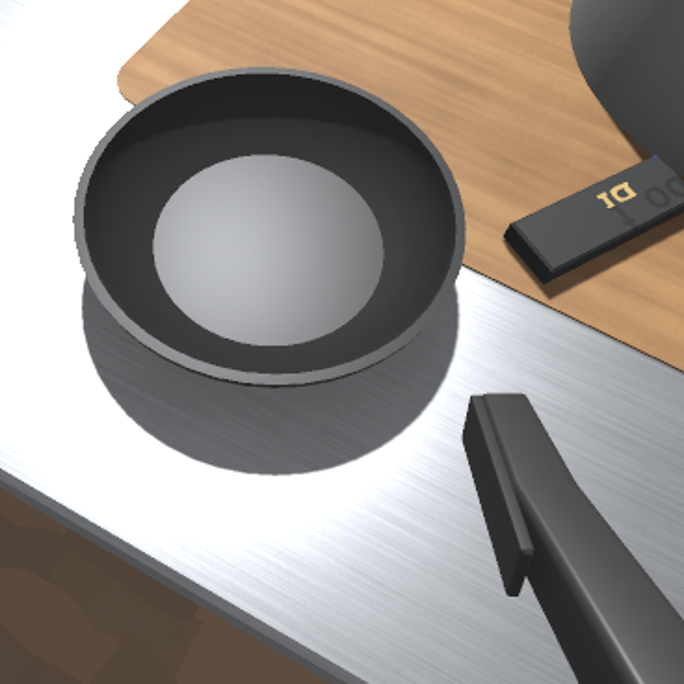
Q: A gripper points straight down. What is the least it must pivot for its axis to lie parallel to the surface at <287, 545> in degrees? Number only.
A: 90
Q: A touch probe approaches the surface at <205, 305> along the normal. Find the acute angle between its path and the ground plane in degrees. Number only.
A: 90
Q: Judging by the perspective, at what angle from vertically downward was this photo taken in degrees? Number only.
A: 28
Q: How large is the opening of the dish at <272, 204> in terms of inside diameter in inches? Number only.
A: 3.8
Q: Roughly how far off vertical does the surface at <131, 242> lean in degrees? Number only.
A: 55
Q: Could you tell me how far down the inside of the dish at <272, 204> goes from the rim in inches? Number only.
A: 0.7
